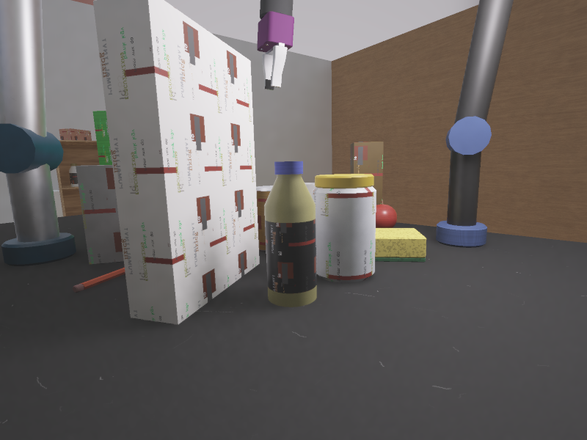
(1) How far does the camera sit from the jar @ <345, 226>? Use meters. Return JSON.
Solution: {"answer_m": 0.385}
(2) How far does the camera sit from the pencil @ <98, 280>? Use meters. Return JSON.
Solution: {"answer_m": 0.417}
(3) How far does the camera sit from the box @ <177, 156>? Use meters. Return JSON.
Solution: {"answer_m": 0.298}
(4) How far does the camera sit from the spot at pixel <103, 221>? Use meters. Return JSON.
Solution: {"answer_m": 0.502}
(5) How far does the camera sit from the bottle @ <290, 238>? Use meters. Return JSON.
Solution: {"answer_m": 0.326}
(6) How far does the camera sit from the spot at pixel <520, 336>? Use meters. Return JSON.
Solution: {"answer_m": 0.272}
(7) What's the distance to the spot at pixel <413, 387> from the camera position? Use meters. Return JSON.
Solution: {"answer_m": 0.213}
